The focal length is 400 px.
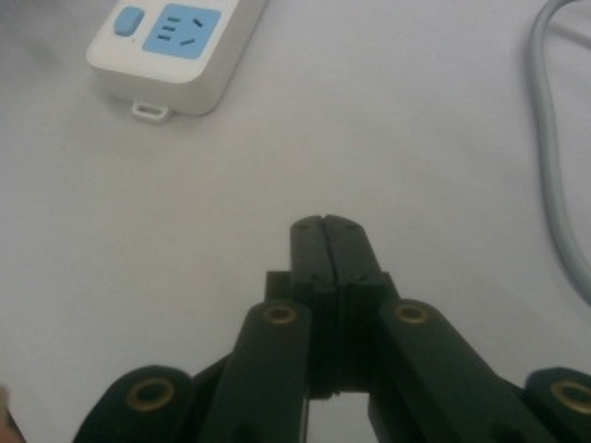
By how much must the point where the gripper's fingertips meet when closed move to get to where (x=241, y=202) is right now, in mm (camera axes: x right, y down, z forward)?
(-34, -16, 89)

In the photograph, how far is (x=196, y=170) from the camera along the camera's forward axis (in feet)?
0.691

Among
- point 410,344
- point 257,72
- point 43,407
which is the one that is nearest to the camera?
point 410,344

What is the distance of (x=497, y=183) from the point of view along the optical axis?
19.3 centimetres

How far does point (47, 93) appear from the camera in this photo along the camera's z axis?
0.240 meters

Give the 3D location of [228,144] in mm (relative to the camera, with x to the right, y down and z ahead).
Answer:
(-36, -41, 215)

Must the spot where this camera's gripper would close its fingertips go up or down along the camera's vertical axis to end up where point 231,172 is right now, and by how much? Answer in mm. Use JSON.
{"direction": "up", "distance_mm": 32}

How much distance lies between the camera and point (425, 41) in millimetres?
228

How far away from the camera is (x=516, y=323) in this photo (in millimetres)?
170

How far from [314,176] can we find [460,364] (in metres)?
0.151

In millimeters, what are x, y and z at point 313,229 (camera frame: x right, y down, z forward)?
(5, 2, 112)

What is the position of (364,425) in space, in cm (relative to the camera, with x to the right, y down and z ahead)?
(2.8, 8.2, 16.1)

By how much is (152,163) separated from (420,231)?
143 mm

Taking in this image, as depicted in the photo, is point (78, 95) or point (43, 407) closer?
point (43, 407)

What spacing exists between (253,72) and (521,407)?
217 millimetres

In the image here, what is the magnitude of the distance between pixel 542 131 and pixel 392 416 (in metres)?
0.185

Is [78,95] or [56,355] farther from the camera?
[78,95]

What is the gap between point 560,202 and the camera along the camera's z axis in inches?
7.19

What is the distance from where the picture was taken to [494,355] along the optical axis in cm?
16.6

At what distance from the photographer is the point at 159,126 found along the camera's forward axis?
0.733 feet

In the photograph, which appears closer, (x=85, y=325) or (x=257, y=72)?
(x=85, y=325)

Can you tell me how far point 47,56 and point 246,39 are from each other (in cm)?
13.2

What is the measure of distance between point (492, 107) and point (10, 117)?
0.900 feet

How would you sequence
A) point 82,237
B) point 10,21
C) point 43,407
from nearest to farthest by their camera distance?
point 43,407 → point 82,237 → point 10,21

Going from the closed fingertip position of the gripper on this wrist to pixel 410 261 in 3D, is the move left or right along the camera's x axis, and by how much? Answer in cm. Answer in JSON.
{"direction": "right", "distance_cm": 4.6}

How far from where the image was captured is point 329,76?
22.5cm

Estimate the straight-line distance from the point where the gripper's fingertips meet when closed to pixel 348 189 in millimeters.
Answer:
92
